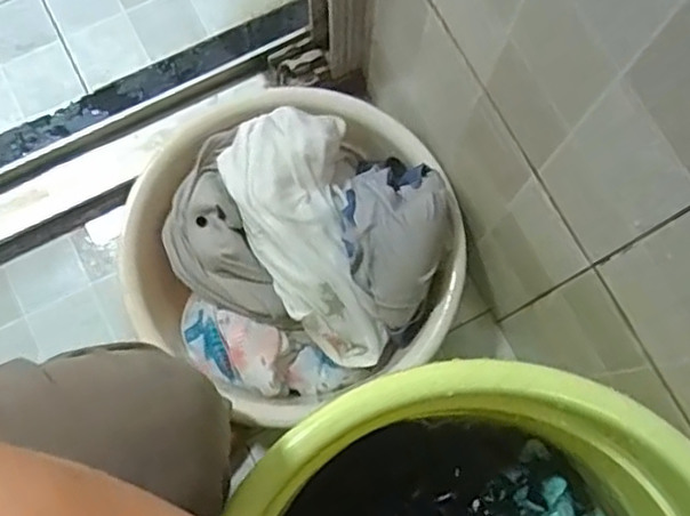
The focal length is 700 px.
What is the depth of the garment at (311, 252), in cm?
64.4
